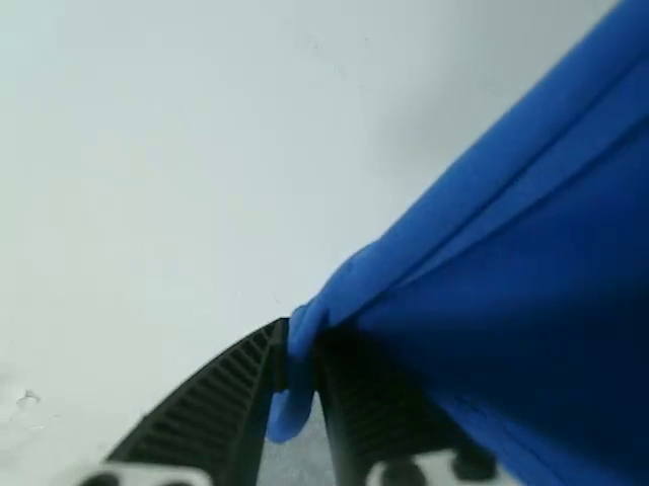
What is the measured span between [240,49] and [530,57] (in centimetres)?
16.3

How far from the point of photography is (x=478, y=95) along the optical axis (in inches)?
10.64

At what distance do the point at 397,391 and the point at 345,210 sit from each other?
0.211 metres

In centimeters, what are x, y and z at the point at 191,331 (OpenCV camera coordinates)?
(-9.2, 6.9, 34.4)

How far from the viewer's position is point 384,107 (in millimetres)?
282

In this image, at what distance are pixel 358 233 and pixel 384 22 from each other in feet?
0.423

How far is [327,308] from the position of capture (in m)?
0.133

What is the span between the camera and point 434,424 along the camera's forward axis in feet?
0.290

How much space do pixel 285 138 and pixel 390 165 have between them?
69 mm

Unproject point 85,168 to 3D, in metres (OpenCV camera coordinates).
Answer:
(-0.139, -0.042, 0.280)

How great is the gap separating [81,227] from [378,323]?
23.5cm

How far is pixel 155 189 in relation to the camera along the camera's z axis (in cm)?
28.9

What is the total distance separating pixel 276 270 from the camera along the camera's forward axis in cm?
32.4

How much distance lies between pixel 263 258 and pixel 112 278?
10.4 cm

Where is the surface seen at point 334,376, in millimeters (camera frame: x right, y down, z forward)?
(4, 32, 107)

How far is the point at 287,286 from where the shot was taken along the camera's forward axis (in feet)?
1.082

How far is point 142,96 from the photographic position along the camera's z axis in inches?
10.62

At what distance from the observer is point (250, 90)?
0.274 m
